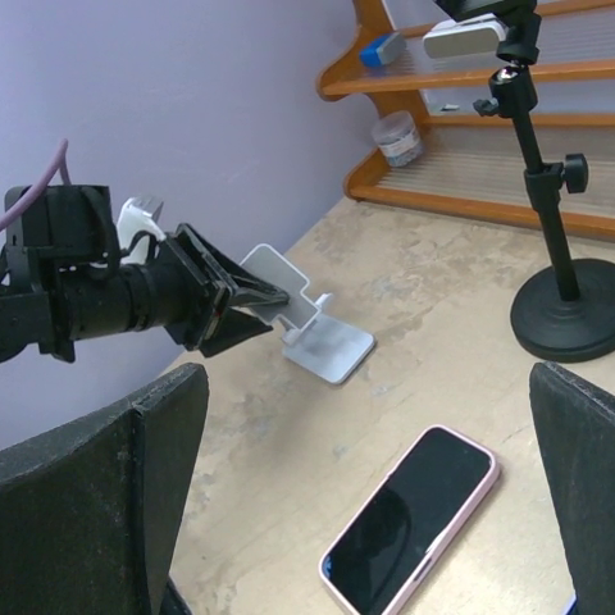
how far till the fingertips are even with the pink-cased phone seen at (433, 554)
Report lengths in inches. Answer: 1.2
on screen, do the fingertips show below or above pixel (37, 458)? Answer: above
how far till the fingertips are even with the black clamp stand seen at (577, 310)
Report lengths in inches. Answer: 8.4
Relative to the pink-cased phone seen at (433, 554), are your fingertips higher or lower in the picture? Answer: higher
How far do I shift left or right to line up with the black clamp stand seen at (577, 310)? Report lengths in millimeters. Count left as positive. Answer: -172
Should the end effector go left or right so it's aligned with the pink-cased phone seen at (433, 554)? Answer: right
